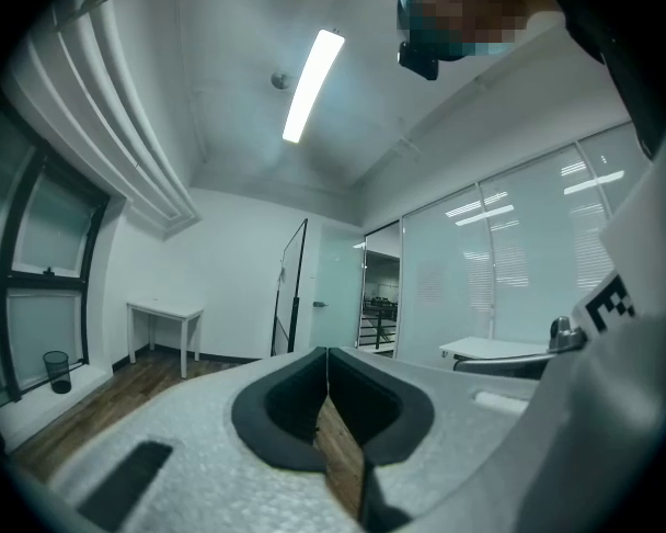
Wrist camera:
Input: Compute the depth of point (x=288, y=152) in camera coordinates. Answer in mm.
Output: about 2467 millimeters
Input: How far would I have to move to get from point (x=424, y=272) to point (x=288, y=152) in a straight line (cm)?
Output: about 281 centimeters
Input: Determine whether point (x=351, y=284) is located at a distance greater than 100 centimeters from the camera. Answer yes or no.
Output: yes
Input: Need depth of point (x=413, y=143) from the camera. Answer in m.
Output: about 2.20 meters
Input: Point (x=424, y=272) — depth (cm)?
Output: about 186 centimeters
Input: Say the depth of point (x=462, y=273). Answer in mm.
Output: about 1447 millimeters
